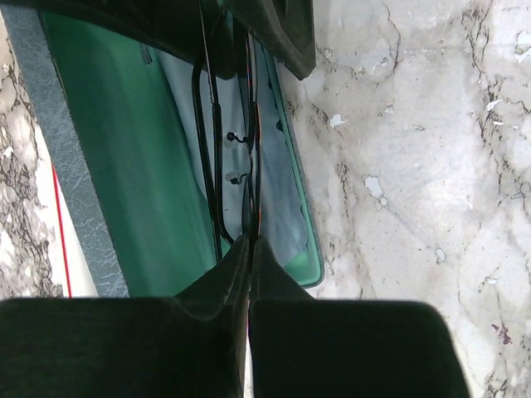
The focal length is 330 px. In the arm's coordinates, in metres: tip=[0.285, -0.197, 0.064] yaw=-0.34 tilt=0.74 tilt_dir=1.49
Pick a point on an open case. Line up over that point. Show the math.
Open case: at (125, 166)
Going straight down, the gripper lands at: (271, 226)
Offset right in the image: about -0.056 m
Offset up in the image: about 0.035 m
Image right, in the arm's axes = (cos(yaw), sin(yaw)) = (cos(-0.34), sin(-0.34)) = (0.943, -0.333)
Image up, in the arm's axes = (-sin(yaw), cos(yaw)) = (0.333, 0.943)
Move = offset right * image right + offset up * image up = -0.056 * (0.943, -0.333) + 0.035 * (0.333, 0.943) = (-0.041, 0.052) m
Target = tip + move = (0.285, -0.197) + (-0.041, 0.052) = (0.244, -0.145) m
Distance to move = sqrt((-0.041)^2 + 0.052^2) = 0.066 m
Lined up before moving (within 0.02 m)? 0.066 >= 0.02, so no
